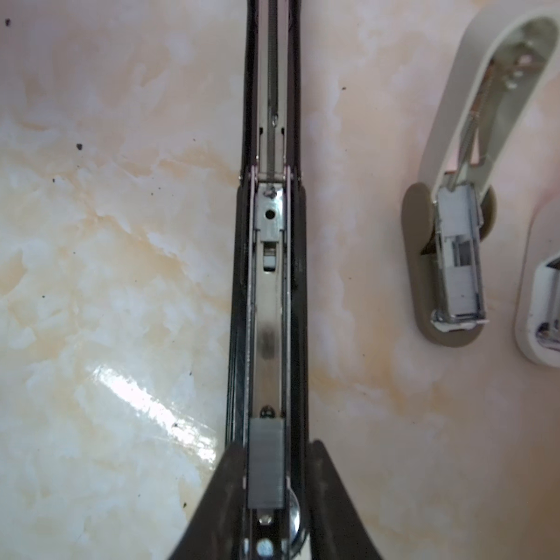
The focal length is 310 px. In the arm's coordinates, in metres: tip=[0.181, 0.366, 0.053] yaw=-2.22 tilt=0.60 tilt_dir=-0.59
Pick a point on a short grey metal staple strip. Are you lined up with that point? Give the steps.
Short grey metal staple strip: at (266, 472)
Going straight down, the gripper lands at: (270, 452)
Error right in the image ~ -0.001 m
Error up in the image ~ -0.006 m
Image right, in the arm's axes = (cos(yaw), sin(yaw)) = (cos(-2.22), sin(-2.22)) = (-0.605, -0.797)
Image up, in the arm's axes = (-sin(yaw), cos(yaw)) = (0.797, -0.605)
Move = error right * image right + error up * image up = -0.001 * (-0.605, -0.797) + (-0.006) * (0.797, -0.605) = (-0.004, 0.004) m
Goal = tip + move = (0.181, 0.366) + (-0.004, 0.004) = (0.177, 0.370) m
Distance to move = sqrt((-0.004)**2 + 0.004**2) = 0.006 m
Lined up (within 0.02 m)? 0.006 < 0.02, so yes
